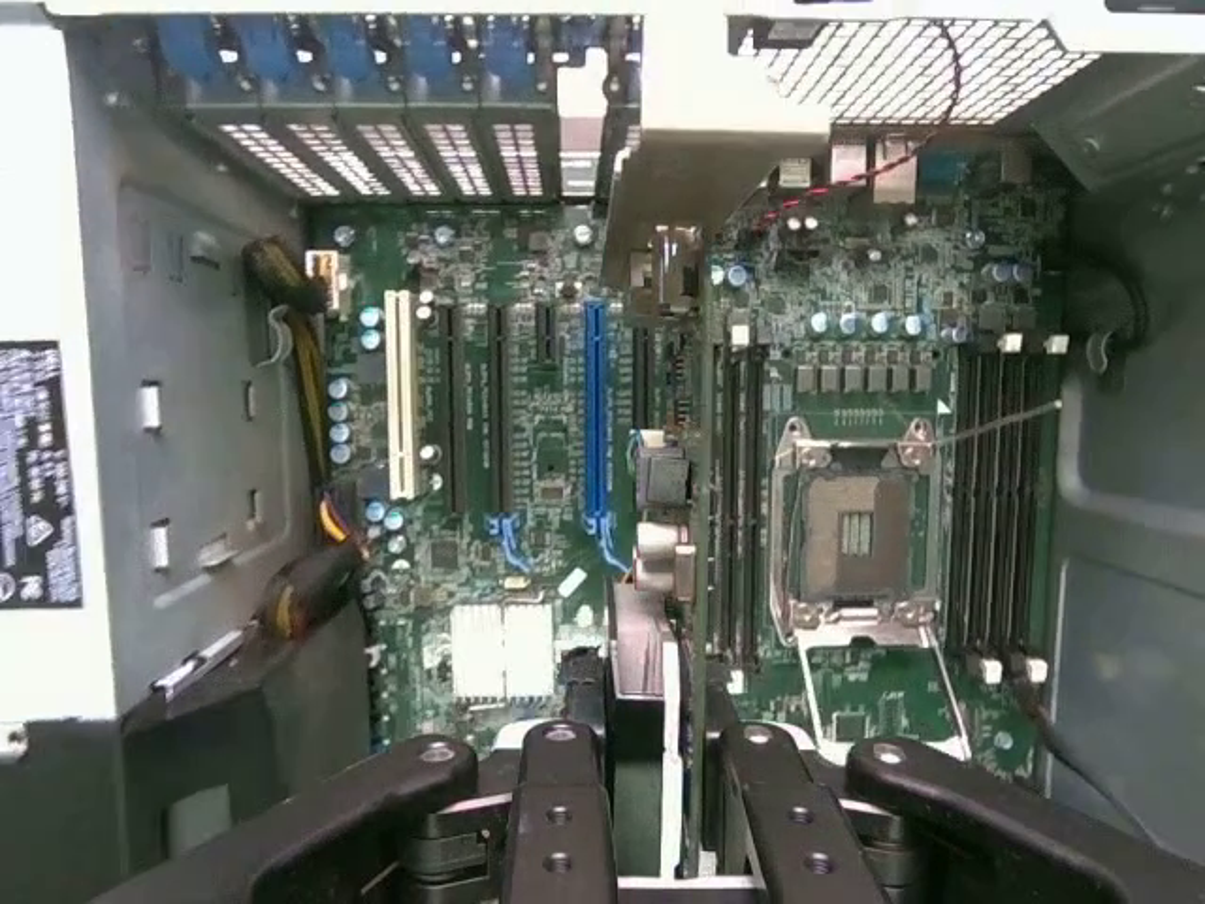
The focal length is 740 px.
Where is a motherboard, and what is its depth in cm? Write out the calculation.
Location: (503, 413)
Edges: (333, 473), (1052, 464)
Size in the image = √((1052 - 333)² + (473 - 464)²) = 719 px
Physical size ≈ 32.0 cm
Depth = focal length · physical size / size in the image = 740 · 32.0 / 719 = 32.9 cm
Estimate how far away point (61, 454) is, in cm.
17.5
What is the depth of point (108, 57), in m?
0.181
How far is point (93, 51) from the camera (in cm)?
17.6
